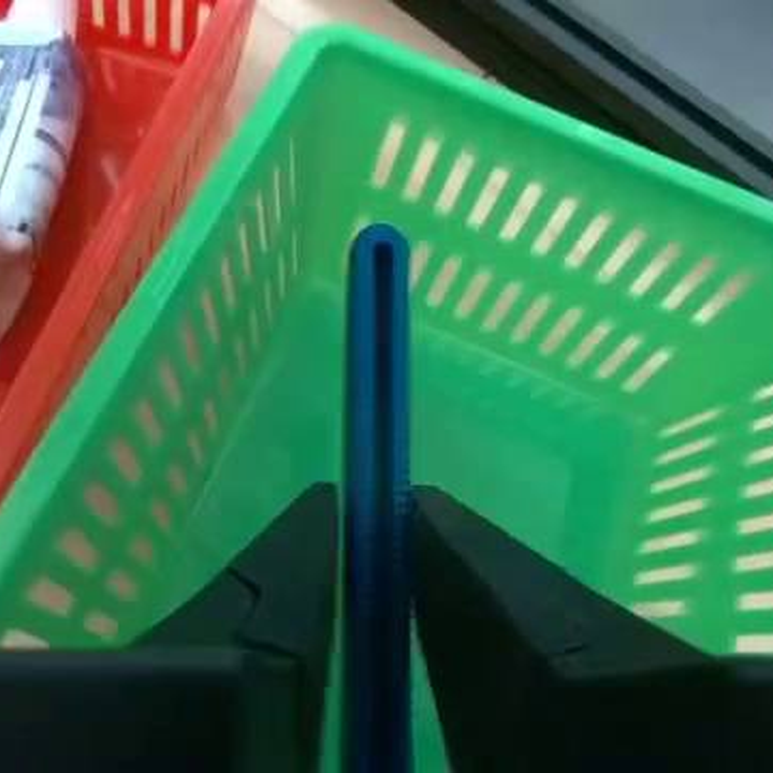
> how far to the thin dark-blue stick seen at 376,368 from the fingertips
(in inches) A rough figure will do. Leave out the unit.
1
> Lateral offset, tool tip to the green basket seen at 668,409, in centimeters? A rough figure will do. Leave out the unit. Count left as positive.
-6
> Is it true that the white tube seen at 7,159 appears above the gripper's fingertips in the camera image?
yes
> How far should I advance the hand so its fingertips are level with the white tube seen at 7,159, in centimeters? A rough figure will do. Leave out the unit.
5
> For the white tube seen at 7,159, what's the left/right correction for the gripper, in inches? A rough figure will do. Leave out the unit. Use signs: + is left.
3
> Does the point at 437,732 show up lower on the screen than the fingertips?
yes
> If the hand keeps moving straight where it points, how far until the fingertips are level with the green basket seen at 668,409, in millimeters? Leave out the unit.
41
